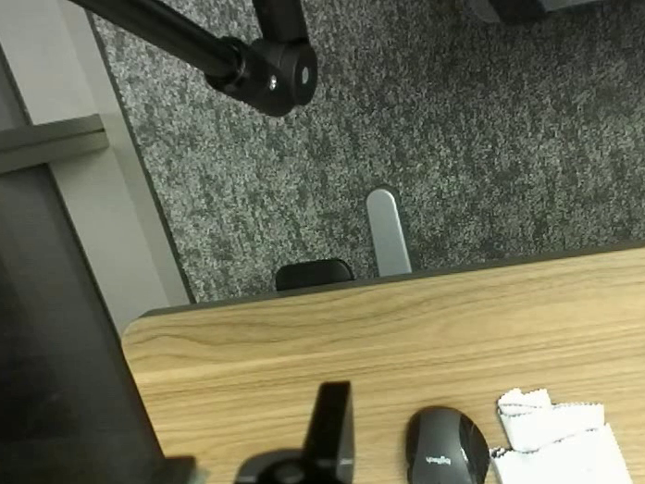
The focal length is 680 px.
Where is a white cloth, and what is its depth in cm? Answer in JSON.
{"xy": [564, 475], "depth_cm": 56.4}
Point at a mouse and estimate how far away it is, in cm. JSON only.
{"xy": [444, 438], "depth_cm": 55.5}
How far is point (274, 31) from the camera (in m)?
0.365
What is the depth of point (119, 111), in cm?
136.2
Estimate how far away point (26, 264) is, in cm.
145.6
